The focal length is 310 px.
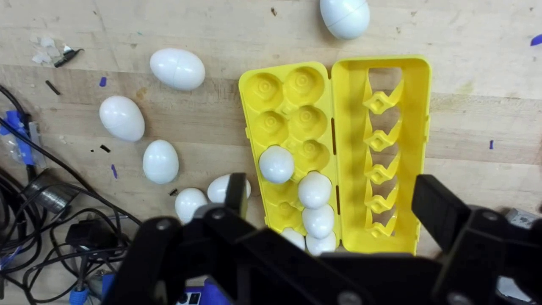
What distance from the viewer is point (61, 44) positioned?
374mm

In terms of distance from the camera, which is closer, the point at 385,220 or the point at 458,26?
the point at 458,26

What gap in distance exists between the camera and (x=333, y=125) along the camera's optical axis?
38.2cm

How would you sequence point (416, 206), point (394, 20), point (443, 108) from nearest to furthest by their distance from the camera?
point (416, 206), point (394, 20), point (443, 108)

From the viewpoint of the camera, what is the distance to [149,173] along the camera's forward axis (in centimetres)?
40.4

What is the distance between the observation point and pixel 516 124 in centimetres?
40.6

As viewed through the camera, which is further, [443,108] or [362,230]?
[362,230]

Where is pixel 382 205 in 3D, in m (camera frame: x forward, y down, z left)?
(0.399, 0.066, -0.142)

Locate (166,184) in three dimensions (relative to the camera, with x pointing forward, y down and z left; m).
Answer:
(0.464, 0.046, 0.158)

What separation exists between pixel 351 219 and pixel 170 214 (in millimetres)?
280

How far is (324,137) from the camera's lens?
1.258 feet

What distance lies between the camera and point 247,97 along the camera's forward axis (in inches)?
14.41

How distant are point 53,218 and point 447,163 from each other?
605 millimetres

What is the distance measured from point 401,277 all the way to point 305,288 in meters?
0.032

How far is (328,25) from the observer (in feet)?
1.083

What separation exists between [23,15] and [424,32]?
0.464m

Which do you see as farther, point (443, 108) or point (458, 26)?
point (443, 108)

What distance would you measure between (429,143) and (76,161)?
498 mm

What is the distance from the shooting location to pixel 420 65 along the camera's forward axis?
31.8cm

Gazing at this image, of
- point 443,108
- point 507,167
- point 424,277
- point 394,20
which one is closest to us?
point 424,277

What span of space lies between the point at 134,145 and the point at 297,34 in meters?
0.265

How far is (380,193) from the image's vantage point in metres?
0.446

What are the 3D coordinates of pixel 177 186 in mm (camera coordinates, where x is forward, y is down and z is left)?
(465, 49, 142)
